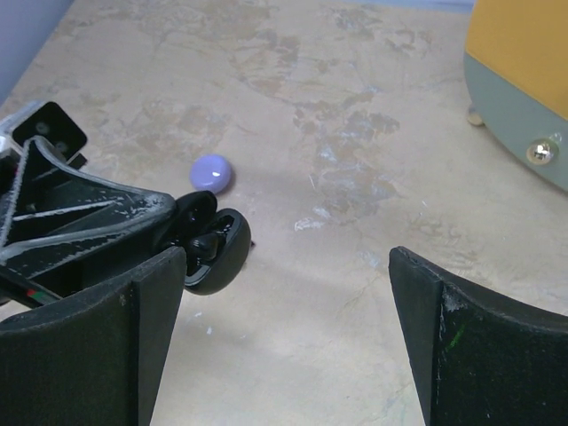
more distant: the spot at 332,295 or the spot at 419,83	The spot at 419,83.
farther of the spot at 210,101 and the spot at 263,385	The spot at 210,101.
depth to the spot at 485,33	281 mm.
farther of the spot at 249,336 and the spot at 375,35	The spot at 375,35.
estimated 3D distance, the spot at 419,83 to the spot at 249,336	349 mm.
